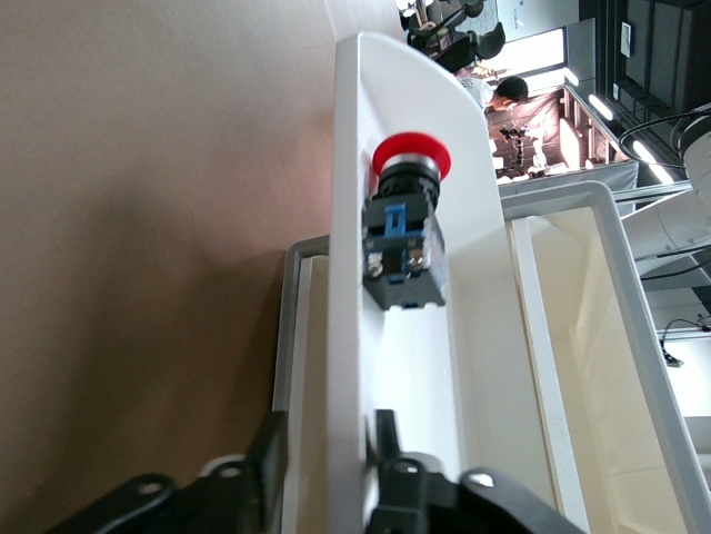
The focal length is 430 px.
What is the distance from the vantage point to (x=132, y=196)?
0.26 metres

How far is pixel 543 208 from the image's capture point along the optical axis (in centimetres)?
35.2

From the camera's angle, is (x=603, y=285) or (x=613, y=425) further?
(x=613, y=425)

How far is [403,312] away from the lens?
0.810 feet

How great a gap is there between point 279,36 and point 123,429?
0.43 m

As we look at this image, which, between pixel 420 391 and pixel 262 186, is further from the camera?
pixel 262 186

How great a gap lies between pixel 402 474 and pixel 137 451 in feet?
0.61

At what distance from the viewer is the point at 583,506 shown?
10.38 inches

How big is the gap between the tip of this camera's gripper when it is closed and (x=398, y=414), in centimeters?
5.9

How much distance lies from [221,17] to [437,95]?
226 mm

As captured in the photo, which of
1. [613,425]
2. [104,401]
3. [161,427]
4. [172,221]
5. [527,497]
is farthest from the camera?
[613,425]

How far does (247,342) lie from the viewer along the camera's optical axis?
1.130 ft

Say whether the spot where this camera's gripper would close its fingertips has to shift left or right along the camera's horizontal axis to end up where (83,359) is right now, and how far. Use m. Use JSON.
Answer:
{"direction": "left", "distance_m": 0.127}

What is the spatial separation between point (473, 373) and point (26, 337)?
0.28 meters

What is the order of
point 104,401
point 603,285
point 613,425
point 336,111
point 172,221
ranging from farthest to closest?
point 613,425 > point 603,285 > point 172,221 > point 104,401 > point 336,111

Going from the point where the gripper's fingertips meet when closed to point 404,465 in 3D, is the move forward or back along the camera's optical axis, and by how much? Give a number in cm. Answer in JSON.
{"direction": "back", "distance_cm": 4.7}

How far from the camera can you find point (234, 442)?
0.31 meters

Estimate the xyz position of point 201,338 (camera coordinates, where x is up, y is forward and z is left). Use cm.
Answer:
(-4.6, 29.5, 10.8)

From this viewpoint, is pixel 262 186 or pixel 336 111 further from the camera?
pixel 262 186

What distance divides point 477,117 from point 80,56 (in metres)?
0.24

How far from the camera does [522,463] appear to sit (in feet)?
0.95

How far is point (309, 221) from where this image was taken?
0.48 metres

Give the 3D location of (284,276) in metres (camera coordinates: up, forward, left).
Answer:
(-0.004, 0.411, 0.070)

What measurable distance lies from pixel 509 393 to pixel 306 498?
0.585 feet

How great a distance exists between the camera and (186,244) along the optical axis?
11.51 inches

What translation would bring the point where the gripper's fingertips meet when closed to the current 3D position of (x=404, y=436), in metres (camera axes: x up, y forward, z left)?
(-0.021, 0.052, -0.034)

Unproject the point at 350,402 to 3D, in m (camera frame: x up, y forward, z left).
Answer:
(-0.043, 0.144, 0.003)
